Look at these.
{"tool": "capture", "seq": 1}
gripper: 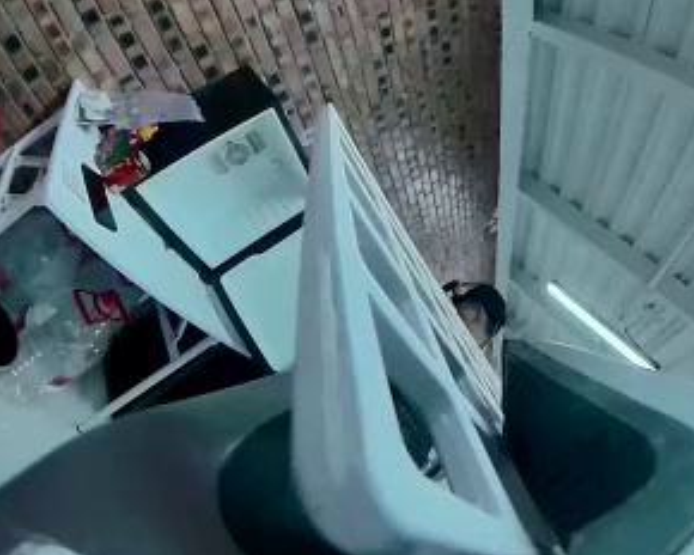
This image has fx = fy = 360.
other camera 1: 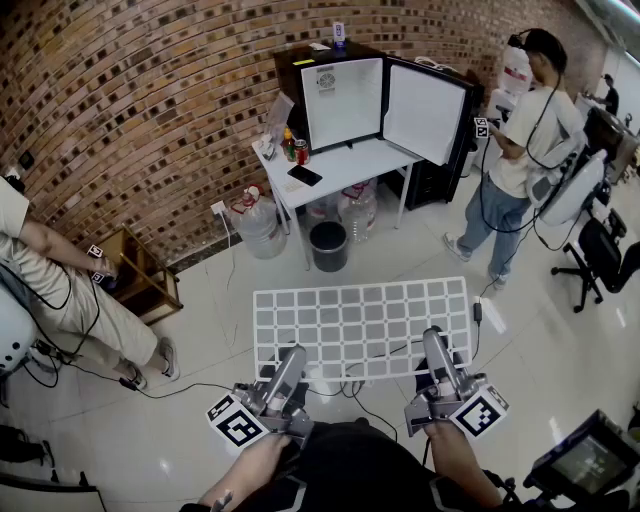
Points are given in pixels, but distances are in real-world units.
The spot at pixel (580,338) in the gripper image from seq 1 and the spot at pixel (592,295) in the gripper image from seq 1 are 0.58 m apart.
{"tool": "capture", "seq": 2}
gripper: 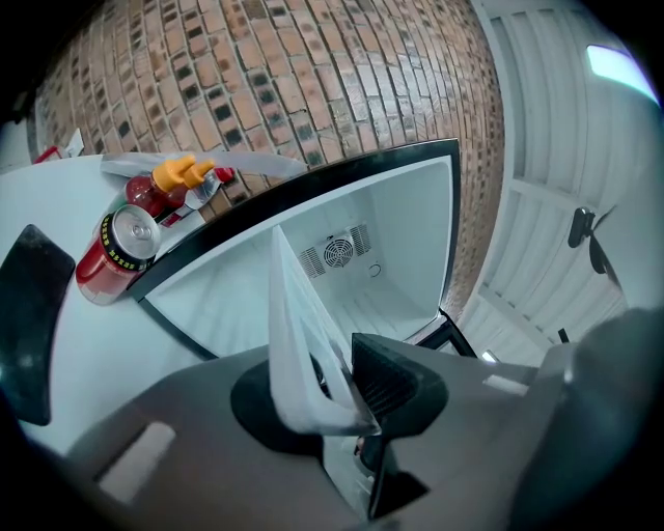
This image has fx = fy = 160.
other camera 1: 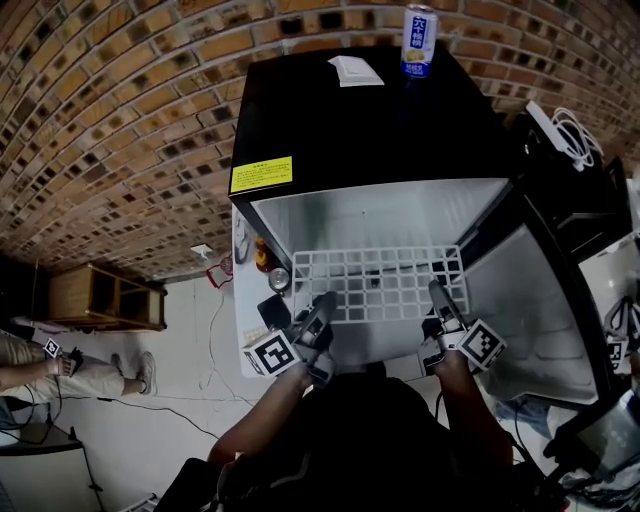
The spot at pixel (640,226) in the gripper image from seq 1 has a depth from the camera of 1.98 m.
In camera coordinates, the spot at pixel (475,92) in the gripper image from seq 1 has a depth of 1.67 m.
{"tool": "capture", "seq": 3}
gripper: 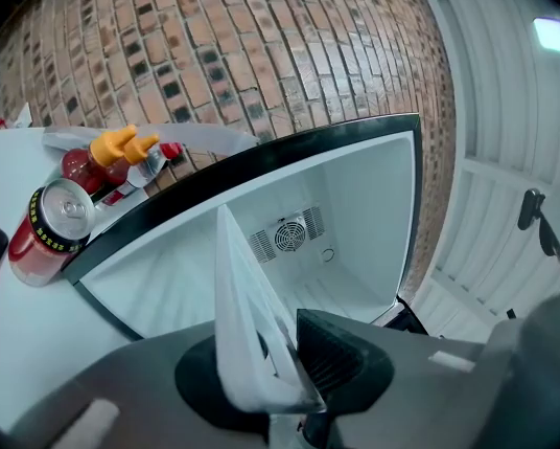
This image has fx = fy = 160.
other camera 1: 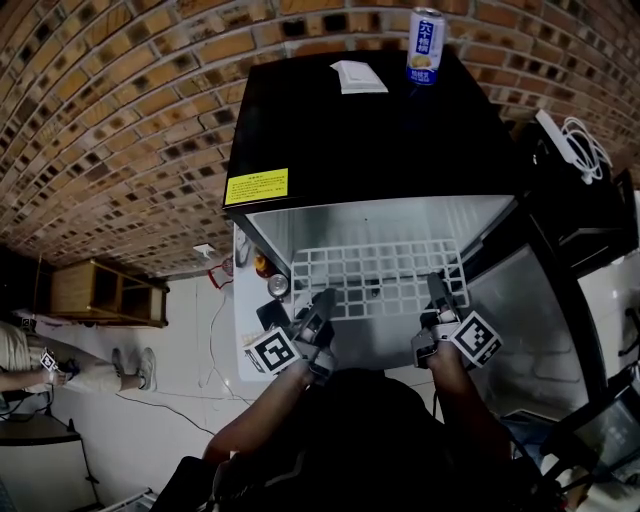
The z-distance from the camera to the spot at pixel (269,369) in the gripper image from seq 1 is 1.11 m.
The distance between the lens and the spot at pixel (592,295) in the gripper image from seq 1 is 3.10 m.
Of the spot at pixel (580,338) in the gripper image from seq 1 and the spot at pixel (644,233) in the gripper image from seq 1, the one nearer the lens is the spot at pixel (644,233) in the gripper image from seq 1.
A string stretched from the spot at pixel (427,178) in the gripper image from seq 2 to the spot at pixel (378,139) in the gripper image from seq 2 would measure 0.35 m.
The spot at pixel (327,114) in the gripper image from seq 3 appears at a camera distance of 0.43 m.
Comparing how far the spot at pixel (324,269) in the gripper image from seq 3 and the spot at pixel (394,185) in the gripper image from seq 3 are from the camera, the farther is the spot at pixel (324,269) in the gripper image from seq 3.
